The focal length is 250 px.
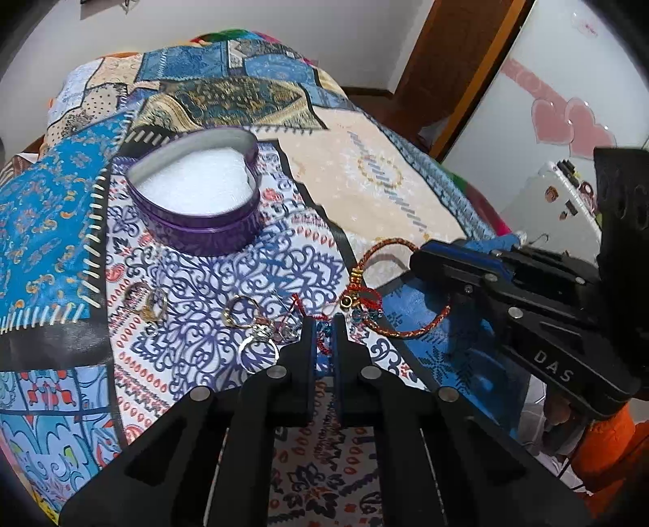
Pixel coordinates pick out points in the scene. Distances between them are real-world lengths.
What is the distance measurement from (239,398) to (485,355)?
132 millimetres

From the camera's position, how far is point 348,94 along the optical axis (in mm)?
1725

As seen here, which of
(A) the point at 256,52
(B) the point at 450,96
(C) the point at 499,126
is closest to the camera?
(A) the point at 256,52

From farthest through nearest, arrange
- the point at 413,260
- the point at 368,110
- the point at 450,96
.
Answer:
the point at 368,110 > the point at 450,96 > the point at 413,260

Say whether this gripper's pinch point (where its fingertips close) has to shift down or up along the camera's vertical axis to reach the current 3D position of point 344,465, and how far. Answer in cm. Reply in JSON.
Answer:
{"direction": "down", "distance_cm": 5.3}

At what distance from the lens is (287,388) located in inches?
2.99

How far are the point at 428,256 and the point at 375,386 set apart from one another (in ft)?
0.27

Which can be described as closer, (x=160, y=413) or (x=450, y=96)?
(x=160, y=413)

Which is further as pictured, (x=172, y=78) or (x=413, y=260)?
(x=172, y=78)

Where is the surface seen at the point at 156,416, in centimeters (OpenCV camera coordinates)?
(-8.9, 8.2, 8.9)

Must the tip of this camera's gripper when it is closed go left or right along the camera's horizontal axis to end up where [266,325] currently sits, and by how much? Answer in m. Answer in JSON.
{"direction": "left", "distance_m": 0.031}

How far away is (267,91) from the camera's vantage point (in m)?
0.27

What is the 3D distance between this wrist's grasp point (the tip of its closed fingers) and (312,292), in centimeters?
2.1

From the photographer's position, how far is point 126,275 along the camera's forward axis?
0.427 feet

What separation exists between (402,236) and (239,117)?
0.734 feet

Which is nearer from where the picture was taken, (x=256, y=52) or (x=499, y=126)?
(x=256, y=52)

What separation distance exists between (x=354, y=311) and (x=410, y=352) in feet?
0.13

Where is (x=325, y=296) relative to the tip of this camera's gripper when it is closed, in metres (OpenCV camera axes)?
(0.001, -0.015, 0.009)

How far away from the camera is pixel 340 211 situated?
179mm

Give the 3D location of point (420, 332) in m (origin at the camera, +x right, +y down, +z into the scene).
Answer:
(0.055, 0.041, 0.133)

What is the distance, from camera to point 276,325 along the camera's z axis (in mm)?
127

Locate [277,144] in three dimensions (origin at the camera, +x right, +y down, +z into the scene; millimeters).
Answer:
(-48, -116, 227)

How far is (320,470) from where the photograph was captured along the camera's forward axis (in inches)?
3.08

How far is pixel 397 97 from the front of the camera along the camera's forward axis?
1.77 metres

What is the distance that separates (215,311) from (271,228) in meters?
0.06

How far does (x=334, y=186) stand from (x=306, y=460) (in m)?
0.21

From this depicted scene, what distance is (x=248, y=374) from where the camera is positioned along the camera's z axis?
108mm
